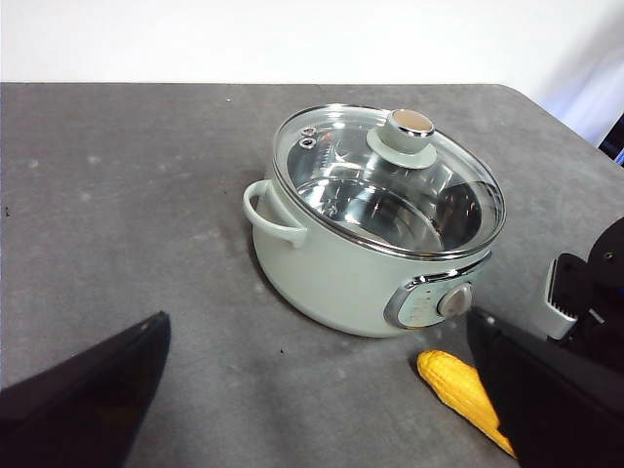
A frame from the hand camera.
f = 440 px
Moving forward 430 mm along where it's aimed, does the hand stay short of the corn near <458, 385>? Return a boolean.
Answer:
false
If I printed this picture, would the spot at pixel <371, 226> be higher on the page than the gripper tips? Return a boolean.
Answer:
True.
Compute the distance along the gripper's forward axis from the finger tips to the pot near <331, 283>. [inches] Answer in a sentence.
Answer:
Looking down the gripper's axis, the fingertips are behind the pot near <331, 283> by 9.4 in.
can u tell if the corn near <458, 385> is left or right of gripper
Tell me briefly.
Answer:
The corn near <458, 385> is positioned to the gripper's right.
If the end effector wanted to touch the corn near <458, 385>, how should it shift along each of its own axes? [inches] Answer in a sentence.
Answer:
Move 4.9 in to the right, 7.7 in down and 8.3 in forward.
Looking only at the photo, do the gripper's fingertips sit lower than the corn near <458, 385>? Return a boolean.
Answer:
False.
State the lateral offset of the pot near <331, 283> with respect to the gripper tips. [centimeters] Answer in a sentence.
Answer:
To line the gripper up with the pot near <331, 283>, it needs to move 1.1 cm to the right.
